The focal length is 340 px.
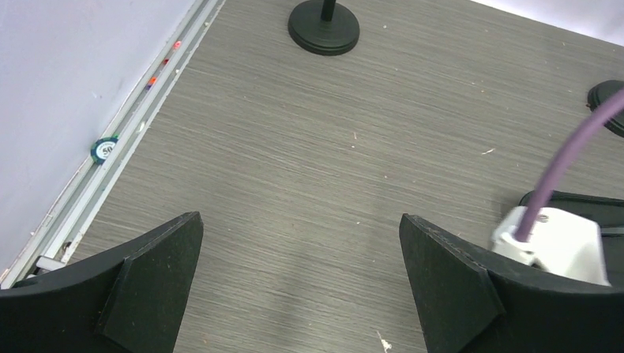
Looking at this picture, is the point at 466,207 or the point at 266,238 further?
the point at 466,207

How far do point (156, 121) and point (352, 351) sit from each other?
0.338 meters

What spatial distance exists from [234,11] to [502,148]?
439 mm

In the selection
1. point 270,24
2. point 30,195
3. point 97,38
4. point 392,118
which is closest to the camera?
point 30,195

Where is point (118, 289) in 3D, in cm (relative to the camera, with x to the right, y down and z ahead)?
(-4.7, 2.8, 8.2)

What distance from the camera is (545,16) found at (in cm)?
63.6

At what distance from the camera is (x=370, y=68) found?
0.505 m

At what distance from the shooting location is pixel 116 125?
441 mm

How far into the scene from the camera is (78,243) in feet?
1.114

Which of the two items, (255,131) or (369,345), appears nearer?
(369,345)

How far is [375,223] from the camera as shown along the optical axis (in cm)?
39.1

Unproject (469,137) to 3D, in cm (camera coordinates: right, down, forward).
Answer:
(21.7, -5.4, 47.3)

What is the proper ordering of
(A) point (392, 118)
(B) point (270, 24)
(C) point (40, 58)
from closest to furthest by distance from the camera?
(C) point (40, 58) < (A) point (392, 118) < (B) point (270, 24)

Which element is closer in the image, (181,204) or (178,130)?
(181,204)

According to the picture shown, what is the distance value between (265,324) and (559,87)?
0.571 m

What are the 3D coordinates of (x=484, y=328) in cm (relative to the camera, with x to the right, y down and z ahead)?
(4.1, 3.6, 8.1)

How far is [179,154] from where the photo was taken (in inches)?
15.52

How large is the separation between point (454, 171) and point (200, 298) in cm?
33.8

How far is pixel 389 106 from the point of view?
476 mm

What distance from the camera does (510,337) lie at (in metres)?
0.071

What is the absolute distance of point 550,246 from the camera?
0.665 feet

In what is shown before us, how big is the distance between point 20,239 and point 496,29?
74.8 cm

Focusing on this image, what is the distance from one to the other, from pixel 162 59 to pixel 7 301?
511 mm
